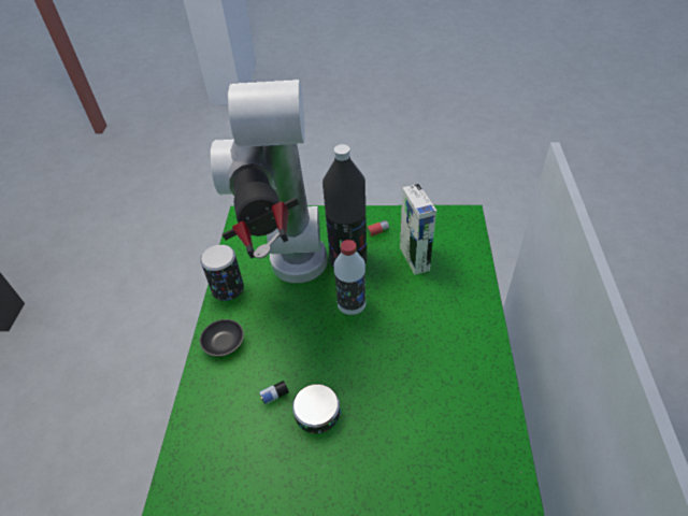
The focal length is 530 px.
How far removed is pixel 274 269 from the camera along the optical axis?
119.8 centimetres

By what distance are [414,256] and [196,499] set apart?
2.094 ft

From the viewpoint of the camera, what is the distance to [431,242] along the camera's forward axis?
3.723ft

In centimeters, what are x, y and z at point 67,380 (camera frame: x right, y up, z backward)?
(-108.7, -47.9, -207.2)

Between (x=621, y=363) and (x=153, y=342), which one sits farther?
(x=153, y=342)

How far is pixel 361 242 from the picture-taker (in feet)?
3.80

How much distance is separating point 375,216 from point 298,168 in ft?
1.37

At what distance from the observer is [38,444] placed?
189.5 centimetres

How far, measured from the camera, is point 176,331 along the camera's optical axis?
7.238ft

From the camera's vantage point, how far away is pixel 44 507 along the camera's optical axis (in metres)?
1.74

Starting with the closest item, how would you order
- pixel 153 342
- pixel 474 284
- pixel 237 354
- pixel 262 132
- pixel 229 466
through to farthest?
pixel 262 132, pixel 229 466, pixel 237 354, pixel 474 284, pixel 153 342

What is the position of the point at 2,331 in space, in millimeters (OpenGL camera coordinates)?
(-1451, -313, -2242)

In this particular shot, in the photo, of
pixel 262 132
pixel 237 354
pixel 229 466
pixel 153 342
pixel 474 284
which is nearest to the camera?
pixel 262 132

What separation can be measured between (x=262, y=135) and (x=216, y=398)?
0.51 m

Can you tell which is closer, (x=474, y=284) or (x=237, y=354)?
(x=237, y=354)

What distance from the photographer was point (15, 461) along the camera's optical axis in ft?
6.09

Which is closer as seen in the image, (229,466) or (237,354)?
(229,466)

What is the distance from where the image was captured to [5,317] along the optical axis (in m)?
2.22

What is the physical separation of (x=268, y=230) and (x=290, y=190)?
0.502 feet

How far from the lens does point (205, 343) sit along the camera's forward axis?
42.66 inches

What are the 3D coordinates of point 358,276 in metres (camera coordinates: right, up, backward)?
(0.029, -0.037, -1.047)

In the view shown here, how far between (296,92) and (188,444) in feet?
2.10

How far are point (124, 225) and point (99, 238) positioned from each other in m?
0.13
